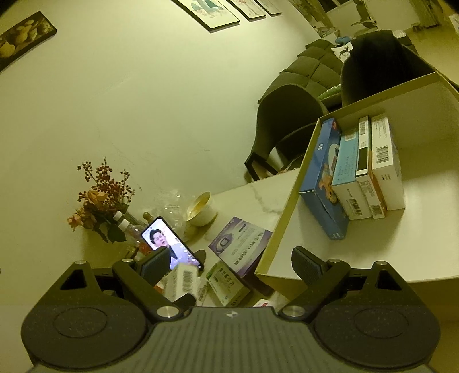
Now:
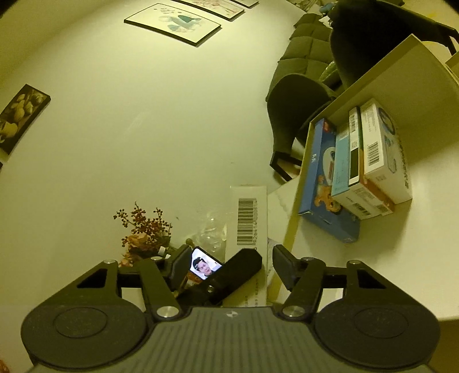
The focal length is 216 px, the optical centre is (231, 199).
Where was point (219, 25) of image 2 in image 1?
[238, 21]
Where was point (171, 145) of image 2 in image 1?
[155, 115]
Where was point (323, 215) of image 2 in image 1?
[323, 200]
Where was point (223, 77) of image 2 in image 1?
[225, 69]
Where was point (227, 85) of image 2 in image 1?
[226, 76]
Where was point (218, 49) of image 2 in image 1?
[229, 42]
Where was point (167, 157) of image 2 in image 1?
[148, 125]
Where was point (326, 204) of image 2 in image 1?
[326, 191]
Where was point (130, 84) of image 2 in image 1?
[135, 44]
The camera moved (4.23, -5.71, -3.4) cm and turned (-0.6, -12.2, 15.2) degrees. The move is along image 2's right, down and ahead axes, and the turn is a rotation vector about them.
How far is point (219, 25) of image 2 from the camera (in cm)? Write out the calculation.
Match in image 1: (238, 21)
Lens distortion: too large to triangulate
Estimated depth ≈ 145.4 cm
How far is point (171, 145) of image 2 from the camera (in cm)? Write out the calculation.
Match in image 1: (155, 115)
Lens distortion: too large to triangulate
Estimated depth ≈ 98.3 cm
